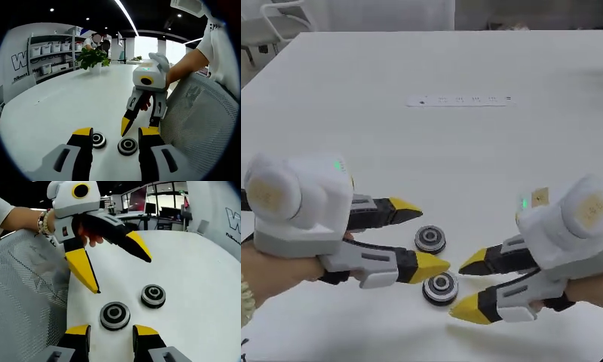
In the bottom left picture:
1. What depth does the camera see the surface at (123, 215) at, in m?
Approximately 0.593m.
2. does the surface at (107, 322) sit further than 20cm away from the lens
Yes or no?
no
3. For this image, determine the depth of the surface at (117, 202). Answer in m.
It's 4.319m away.
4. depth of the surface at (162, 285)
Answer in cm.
The depth is 19.3cm.
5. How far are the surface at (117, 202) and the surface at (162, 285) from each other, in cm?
I'd say 555.9cm.
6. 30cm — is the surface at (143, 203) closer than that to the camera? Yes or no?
no
